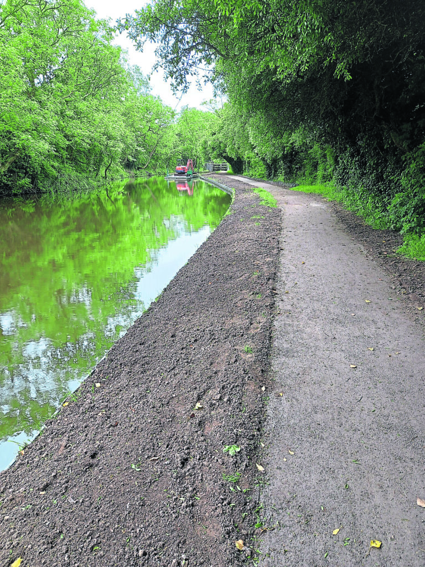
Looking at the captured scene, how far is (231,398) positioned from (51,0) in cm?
3376

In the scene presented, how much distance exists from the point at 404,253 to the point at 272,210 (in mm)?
7920

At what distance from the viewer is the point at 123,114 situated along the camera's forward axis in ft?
138

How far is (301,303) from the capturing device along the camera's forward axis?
5.52 m

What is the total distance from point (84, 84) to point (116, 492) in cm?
3428

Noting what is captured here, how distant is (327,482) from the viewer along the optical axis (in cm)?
248

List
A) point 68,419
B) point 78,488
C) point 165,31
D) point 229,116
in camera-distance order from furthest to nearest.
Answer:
1. point 229,116
2. point 165,31
3. point 68,419
4. point 78,488

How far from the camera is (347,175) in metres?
15.2

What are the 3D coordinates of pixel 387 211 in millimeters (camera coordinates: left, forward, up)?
(-5083, 10344, 2086)

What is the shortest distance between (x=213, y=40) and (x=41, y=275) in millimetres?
7882

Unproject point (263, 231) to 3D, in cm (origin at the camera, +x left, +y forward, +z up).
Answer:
(-157, 1090, 160)

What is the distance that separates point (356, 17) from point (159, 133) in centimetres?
5857

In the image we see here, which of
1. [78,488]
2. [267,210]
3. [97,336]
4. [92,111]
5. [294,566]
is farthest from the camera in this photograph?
[92,111]

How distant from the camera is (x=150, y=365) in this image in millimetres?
4188

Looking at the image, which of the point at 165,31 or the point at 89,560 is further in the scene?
the point at 165,31

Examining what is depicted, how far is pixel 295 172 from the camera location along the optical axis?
28.0 m

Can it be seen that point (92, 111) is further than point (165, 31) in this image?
Yes

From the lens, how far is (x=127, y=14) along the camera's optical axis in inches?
384

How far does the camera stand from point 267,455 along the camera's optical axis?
2740 mm

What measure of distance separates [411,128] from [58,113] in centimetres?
2398

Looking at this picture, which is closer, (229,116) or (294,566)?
(294,566)

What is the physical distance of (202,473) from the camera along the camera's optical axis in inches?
103

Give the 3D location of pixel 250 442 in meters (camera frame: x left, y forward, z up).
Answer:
(-0.30, 2.86, -1.28)
